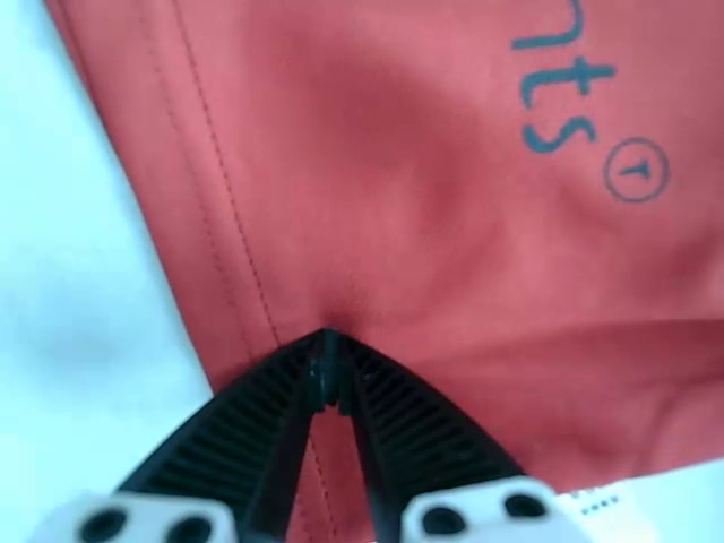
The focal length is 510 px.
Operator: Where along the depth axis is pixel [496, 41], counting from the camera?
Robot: It's roughly 12.2 cm from the lens.
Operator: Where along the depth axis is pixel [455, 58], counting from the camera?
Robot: It's roughly 12.0 cm from the lens.
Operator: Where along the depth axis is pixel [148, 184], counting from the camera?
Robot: It's roughly 11.4 cm from the lens.
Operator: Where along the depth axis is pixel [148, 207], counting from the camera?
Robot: It's roughly 11.5 cm from the lens.
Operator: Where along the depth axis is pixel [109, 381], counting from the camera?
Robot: It's roughly 13.0 cm from the lens.
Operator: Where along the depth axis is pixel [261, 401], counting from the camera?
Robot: It's roughly 10.2 cm from the lens.
